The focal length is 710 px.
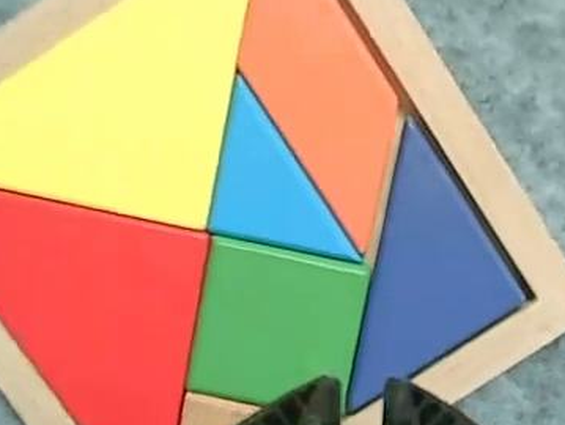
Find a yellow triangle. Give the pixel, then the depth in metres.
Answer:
(104, 106), 0.156 metres

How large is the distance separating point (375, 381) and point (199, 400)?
0.039 metres

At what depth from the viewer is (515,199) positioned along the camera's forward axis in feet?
0.486

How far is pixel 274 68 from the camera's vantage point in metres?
0.152

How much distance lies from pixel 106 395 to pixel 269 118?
0.070 m

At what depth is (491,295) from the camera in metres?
0.150

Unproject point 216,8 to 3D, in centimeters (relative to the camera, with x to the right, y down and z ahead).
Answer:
(-1.3, -4.1, 15.3)

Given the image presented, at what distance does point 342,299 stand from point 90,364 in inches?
2.22

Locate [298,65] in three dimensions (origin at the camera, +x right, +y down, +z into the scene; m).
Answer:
(0.003, -0.031, 0.152)

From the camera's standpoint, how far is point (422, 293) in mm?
152

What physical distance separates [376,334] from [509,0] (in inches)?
3.11

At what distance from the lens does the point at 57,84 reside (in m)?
0.157

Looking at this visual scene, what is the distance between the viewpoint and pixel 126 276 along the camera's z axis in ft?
0.518

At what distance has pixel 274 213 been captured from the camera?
0.503 ft

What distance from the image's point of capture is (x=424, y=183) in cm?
15.1
